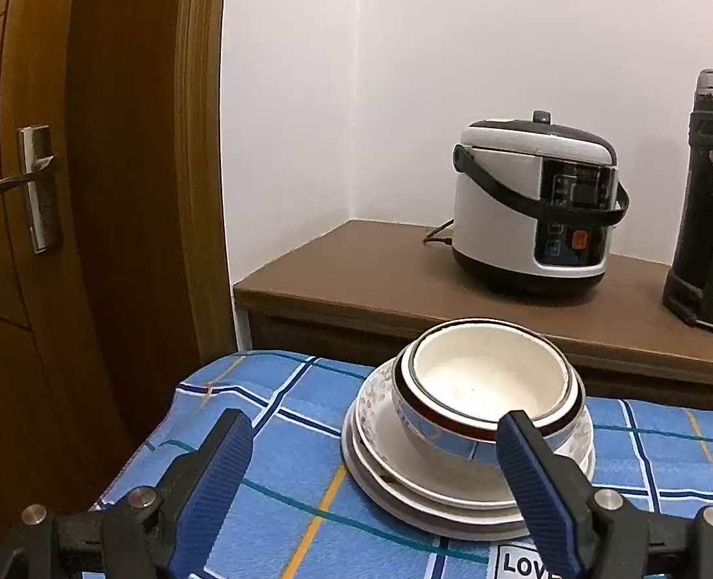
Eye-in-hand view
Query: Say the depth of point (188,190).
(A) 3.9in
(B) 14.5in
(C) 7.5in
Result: B
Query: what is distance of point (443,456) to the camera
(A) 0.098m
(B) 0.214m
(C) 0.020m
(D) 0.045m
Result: B
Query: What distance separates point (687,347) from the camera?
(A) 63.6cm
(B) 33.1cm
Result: B
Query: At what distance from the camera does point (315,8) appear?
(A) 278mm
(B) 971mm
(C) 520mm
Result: C
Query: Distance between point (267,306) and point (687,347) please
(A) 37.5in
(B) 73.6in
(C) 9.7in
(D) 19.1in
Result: D
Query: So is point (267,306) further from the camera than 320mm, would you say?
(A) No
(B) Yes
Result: B
